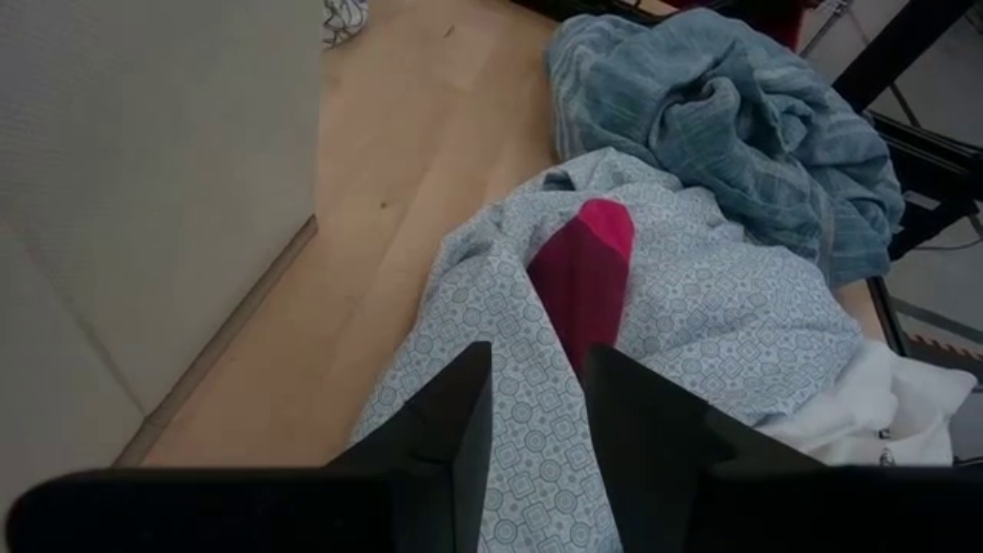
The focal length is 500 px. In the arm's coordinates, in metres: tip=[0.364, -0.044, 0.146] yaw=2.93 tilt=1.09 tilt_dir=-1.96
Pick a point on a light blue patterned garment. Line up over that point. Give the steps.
Light blue patterned garment: at (678, 307)
Where the gripper would land: (412, 535)
Error right in the picture ≈ 0.099 m
Error up in the picture ≈ 0.084 m
Picture right, in the arm's axes = (cos(yaw), sin(yaw)) = (cos(2.93), sin(2.93)) = (-0.978, 0.210)
Picture up, in the arm's axes = (-sin(yaw), cos(yaw)) = (-0.210, -0.978)
Move = error right × picture right + error up × picture up = 0.099 × (-0.978, 0.210) + 0.084 × (-0.210, -0.978) = (-0.114, -0.061) m
Target = tip + move = (0.364, -0.044) + (-0.114, -0.061) = (0.250, -0.105) m
Length of the move = √((-0.114)² + (-0.061)²) = 0.129 m
Already lined up (within 0.02 m)? 0.129 ≥ 0.02, so no
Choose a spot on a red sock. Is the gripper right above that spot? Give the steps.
Red sock: at (587, 277)
Where the gripper would land: (412, 535)
Error right in the picture ≈ 0.048 m
Error up in the picture ≈ 0.083 m
Picture right, in the arm's axes = (cos(yaw), sin(yaw)) = (cos(2.93), sin(2.93)) = (-0.978, 0.210)
Picture up, in the arm's axes = (-sin(yaw), cos(yaw)) = (-0.210, -0.978)
Move = error right × picture right + error up × picture up = 0.048 × (-0.978, 0.210) + 0.083 × (-0.210, -0.978) = (-0.064, -0.071) m
Target = tip + move = (0.364, -0.044) + (-0.064, -0.071) = (0.300, -0.115) m
Length of the move = √((-0.064)² + (-0.071)²) = 0.096 m
Lined up (within 0.02 m)? 0.096 ≥ 0.02, so no
